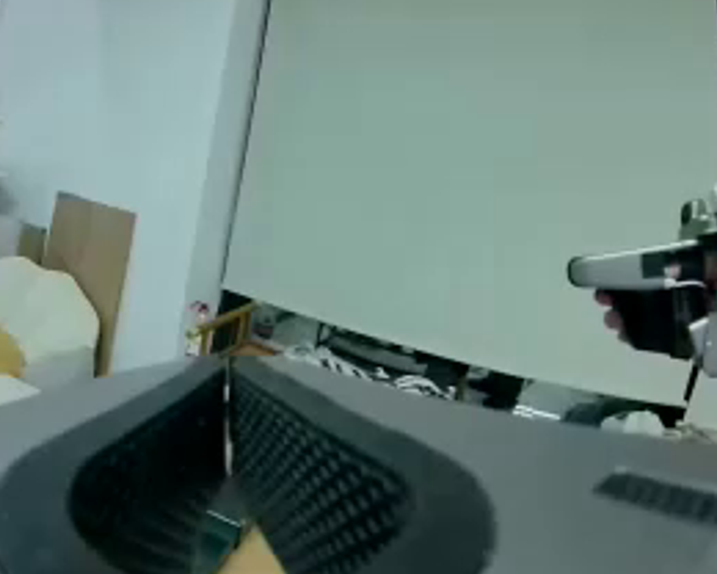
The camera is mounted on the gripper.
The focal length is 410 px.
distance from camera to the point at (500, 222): 142.6 centimeters
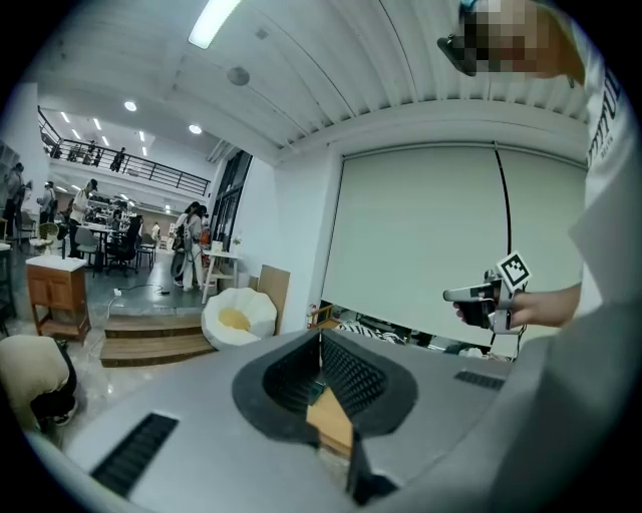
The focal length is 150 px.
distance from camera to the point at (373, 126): 127.5 centimeters
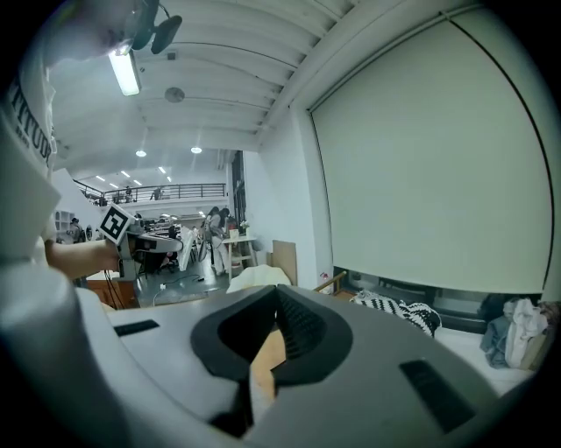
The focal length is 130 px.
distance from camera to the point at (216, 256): 263.4 centimeters
